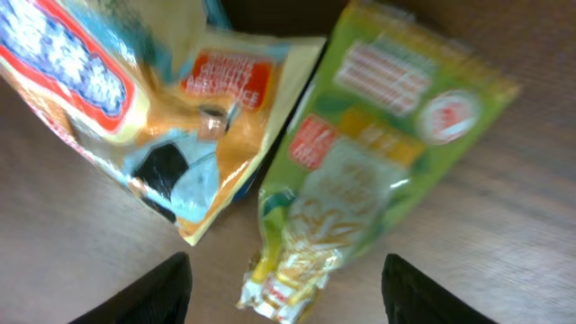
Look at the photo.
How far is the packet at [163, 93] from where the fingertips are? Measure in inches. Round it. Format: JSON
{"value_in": 3}
